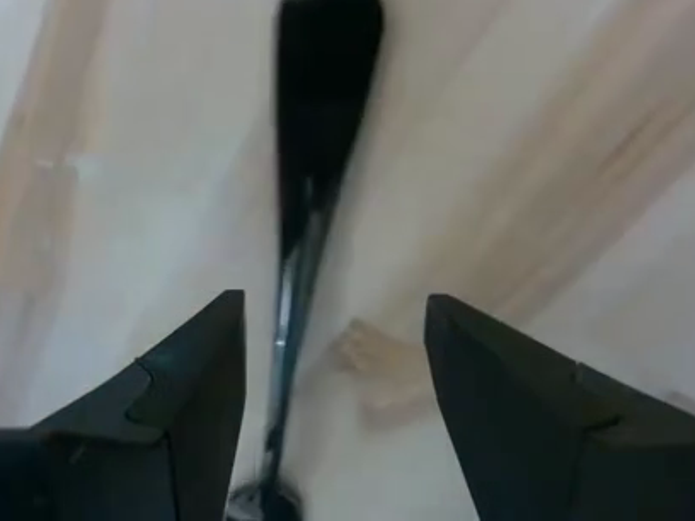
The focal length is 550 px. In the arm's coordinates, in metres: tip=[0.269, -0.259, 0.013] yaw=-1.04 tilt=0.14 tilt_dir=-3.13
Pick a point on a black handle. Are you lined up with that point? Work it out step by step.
Black handle: at (314, 164)
Where the gripper would land: (337, 265)
Gap right in the image ≈ -0.005 m
Gap up in the image ≈ 0.025 m
Image right, in the arm's axes = (cos(yaw), sin(yaw)) = (cos(-1.04), sin(-1.04)) = (0.506, -0.862)
Image up, in the arm's axes = (-sin(yaw), cos(yaw)) = (0.862, 0.506)
Move = gap right * image right + gap up * image up = -0.005 * (0.506, -0.862) + 0.025 * (0.862, 0.506) = (0.019, 0.017) m
Goal = tip + move = (0.269, -0.259) + (0.019, 0.017) = (0.288, -0.242) m
Length of the move = sqrt(0.019^2 + 0.017^2) = 0.025 m
Lined up (within 0.02 m)? 0.025 >= 0.02, so no
